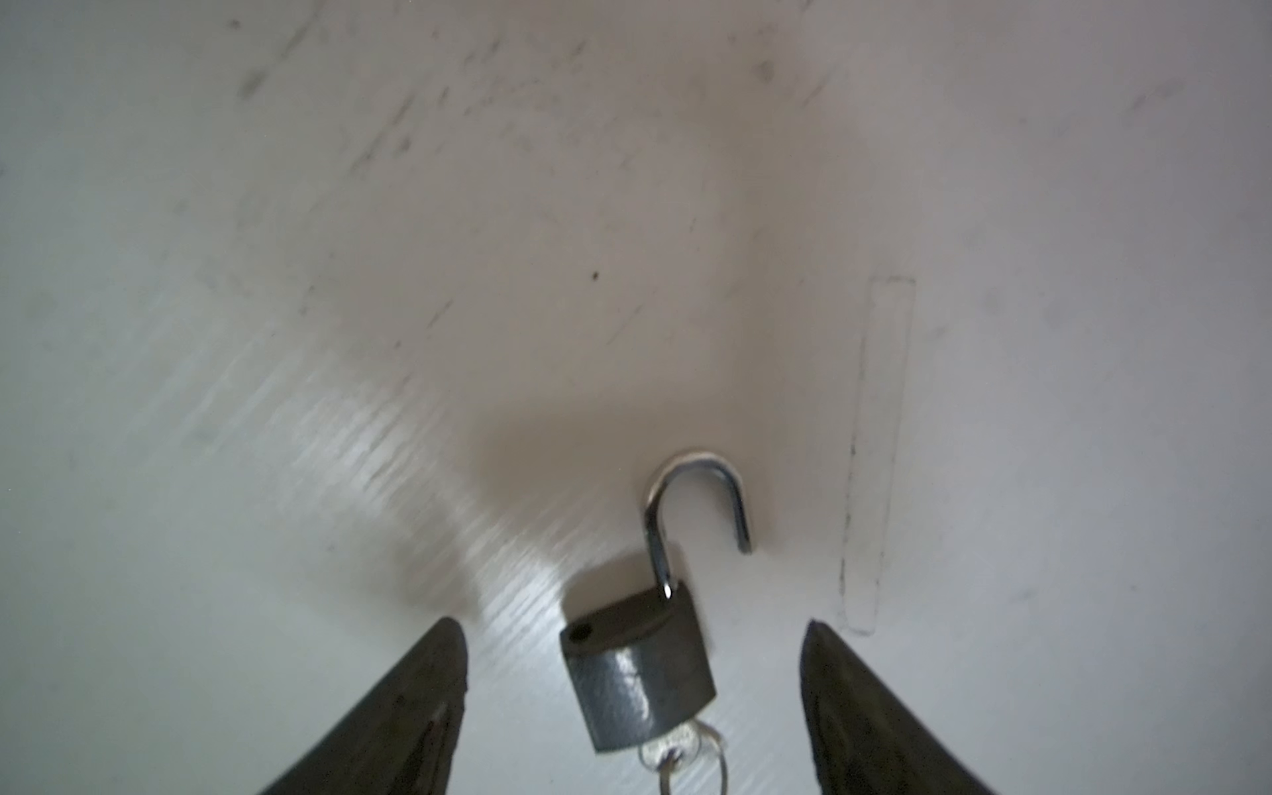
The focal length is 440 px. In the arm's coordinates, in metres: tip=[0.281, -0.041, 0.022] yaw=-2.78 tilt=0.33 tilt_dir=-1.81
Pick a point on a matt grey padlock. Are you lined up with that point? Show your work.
Matt grey padlock: pixel (636, 679)
Spot straight below the gripper: (627, 638)
Error right in the image ≈ 0.002 m
Error up in the image ≈ -0.009 m
Image right, in the arm's axes = (cos(yaw), sin(yaw)) = (cos(-2.78), sin(-2.78)) = (-0.935, -0.354)
Image up, in the arm's axes = (-sin(yaw), cos(yaw)) = (0.354, -0.935)
Move = error right * image right + error up * image up = 0.002 * (-0.935, -0.354) + (-0.009) * (0.354, -0.935) = (-0.005, 0.008) m
Goal = tip + move = (0.281, -0.041) + (-0.005, 0.008) = (0.276, -0.033) m
Length of the move = sqrt((-0.005)^2 + 0.008^2) = 0.009 m
Lined up (within 0.02 m)? 0.009 < 0.02, so yes
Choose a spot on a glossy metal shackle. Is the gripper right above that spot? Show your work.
Glossy metal shackle: pixel (654, 544)
Spot straight below the gripper: (627, 638)
Error right in the image ≈ 0.008 m
Error up in the image ≈ 0.016 m
Image right, in the arm's axes = (cos(yaw), sin(yaw)) = (cos(-2.78), sin(-2.78)) = (-0.935, -0.354)
Image up, in the arm's axes = (-sin(yaw), cos(yaw)) = (0.354, -0.935)
Move = error right * image right + error up * image up = 0.008 * (-0.935, -0.354) + 0.016 * (0.354, -0.935) = (-0.002, -0.018) m
Goal = tip + move = (0.281, -0.041) + (-0.002, -0.018) = (0.279, -0.059) m
Length of the move = sqrt((-0.002)^2 + (-0.018)^2) = 0.018 m
Lined up (within 0.02 m)? 0.018 < 0.02, so yes
